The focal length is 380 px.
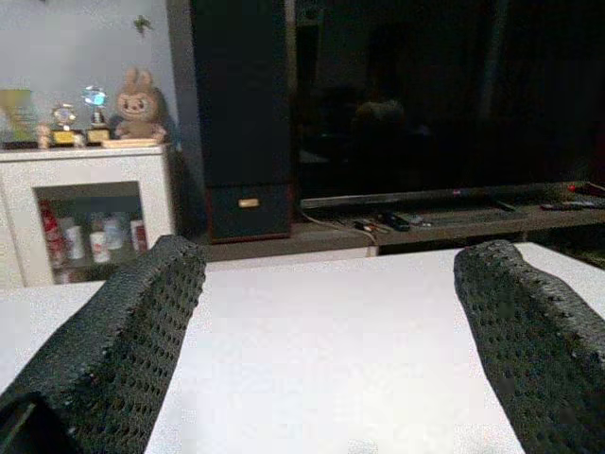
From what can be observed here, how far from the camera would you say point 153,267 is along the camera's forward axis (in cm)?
8.0

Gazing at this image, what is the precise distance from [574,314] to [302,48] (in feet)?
3.683

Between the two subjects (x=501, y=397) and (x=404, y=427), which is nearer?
(x=501, y=397)

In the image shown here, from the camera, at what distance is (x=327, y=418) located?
0.296 metres

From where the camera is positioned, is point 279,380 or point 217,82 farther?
point 217,82

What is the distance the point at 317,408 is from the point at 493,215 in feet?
3.751

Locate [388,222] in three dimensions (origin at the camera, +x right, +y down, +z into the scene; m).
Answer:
(0.266, 0.000, 1.179)

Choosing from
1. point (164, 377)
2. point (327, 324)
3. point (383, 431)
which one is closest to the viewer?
point (164, 377)

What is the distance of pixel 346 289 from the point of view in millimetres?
524

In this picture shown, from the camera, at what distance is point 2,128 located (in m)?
1.072

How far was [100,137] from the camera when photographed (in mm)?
1120

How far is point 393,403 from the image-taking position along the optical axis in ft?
1.010

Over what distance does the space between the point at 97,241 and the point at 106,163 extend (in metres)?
0.213

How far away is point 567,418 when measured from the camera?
6.4cm

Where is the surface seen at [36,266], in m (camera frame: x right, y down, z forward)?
(-0.654, 0.107, 0.933)

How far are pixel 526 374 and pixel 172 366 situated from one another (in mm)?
74

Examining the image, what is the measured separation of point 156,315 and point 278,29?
99.3 centimetres

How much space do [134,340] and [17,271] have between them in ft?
3.561

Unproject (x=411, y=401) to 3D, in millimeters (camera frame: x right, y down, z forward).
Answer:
(89, 146, 309)

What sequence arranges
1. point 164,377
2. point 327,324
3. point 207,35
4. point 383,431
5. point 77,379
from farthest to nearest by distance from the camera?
1. point 207,35
2. point 327,324
3. point 383,431
4. point 164,377
5. point 77,379

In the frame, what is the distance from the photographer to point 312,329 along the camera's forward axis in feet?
1.396

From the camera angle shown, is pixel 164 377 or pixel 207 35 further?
pixel 207 35

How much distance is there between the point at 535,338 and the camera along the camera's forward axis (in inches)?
2.80
